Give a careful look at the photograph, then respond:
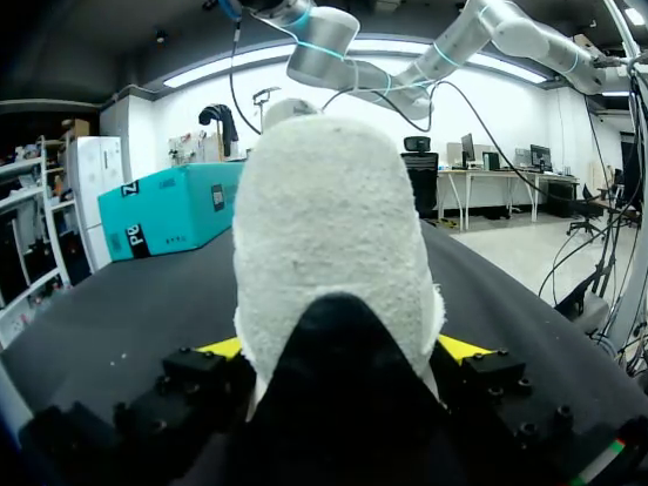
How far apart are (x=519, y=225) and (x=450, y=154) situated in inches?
54.54

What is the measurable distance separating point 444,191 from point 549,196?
198.3 cm

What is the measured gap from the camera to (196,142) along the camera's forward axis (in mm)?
3052

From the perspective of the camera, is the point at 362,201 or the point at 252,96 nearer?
the point at 362,201

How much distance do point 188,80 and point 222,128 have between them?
50.89 inches

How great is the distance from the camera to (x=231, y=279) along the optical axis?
27.1 centimetres

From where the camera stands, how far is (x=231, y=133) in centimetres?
247.2

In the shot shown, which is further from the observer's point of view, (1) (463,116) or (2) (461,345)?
(1) (463,116)

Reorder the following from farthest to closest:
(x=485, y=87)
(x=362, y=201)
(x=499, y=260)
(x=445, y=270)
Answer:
(x=485, y=87) → (x=499, y=260) → (x=445, y=270) → (x=362, y=201)

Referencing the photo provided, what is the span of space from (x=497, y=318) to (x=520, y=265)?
208.7 cm

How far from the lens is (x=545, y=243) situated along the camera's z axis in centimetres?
188.7

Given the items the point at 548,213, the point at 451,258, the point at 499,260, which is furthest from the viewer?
the point at 548,213

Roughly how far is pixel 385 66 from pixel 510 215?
276.0 centimetres

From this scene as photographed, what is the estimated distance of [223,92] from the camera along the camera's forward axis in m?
2.84

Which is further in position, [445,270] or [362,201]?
[445,270]

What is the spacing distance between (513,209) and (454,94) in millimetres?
1983

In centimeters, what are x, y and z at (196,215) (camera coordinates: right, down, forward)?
(-23.6, -5.2, 41.4)

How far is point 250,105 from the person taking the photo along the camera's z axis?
2854 mm

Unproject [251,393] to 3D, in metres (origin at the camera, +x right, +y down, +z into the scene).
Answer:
(-0.029, 0.058, 0.081)

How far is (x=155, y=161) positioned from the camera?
3.13 metres

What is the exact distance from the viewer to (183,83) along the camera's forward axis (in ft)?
8.89

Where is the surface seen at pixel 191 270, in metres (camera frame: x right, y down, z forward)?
(-0.189, 0.037, 0.316)

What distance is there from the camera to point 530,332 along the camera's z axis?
11.4 centimetres
